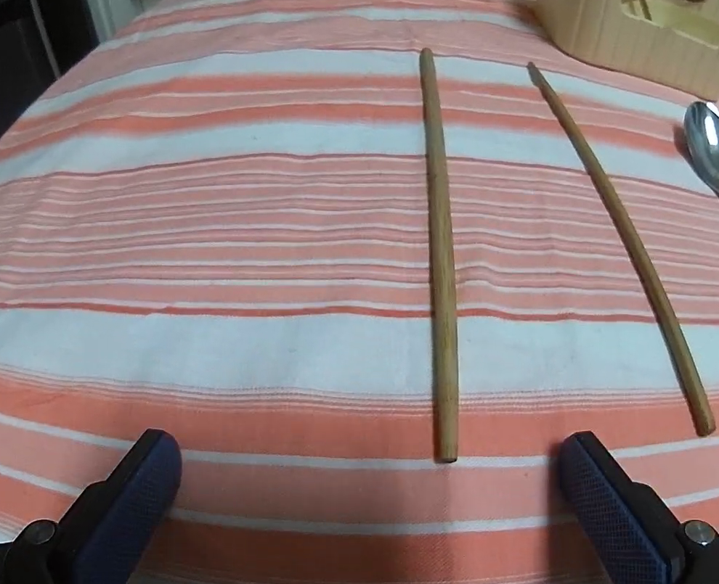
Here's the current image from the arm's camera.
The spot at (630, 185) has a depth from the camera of 17.8 centimeters.
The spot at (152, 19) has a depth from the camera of 35.5 centimeters.
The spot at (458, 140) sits 19.3 centimeters from the camera.
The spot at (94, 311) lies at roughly 13.8 centimeters from the camera.
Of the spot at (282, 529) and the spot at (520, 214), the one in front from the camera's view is the spot at (282, 529).
